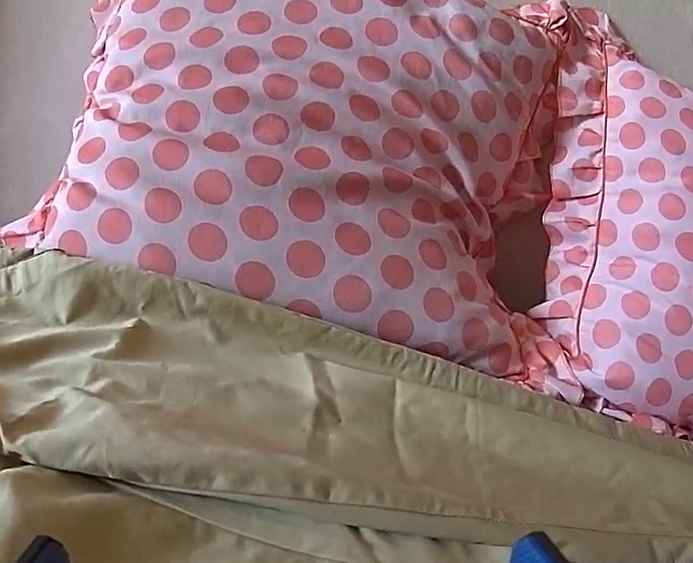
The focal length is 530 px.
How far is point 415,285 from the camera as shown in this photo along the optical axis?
413 millimetres

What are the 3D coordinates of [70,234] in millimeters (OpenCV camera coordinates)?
(-207, -44, 365)

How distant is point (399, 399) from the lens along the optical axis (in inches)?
13.32

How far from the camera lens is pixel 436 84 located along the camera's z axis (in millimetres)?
448

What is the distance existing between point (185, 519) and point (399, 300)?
9.81 inches

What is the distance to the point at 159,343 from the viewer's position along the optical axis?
0.34 m

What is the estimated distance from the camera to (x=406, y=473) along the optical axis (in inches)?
10.84

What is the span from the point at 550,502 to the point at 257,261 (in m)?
0.26

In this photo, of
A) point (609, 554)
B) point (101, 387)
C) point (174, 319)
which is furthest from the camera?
point (174, 319)

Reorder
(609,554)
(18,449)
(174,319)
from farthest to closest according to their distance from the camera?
(174,319), (609,554), (18,449)

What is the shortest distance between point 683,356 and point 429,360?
252mm

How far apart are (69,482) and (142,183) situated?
248 millimetres

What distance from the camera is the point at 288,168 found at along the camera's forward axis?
40.3 cm

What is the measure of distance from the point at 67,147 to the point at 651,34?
0.70 m

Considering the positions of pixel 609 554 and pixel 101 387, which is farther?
pixel 101 387

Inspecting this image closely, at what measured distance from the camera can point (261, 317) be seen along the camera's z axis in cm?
37.0

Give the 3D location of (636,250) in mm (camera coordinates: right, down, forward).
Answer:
(272, -42, 447)

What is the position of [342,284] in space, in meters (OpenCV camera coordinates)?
(-0.003, 0.002, 0.395)

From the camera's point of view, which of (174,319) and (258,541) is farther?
(174,319)

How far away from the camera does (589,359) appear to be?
448 millimetres

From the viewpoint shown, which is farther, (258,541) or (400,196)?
(400,196)

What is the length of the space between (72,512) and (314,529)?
0.10 metres

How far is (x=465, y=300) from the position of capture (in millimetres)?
434
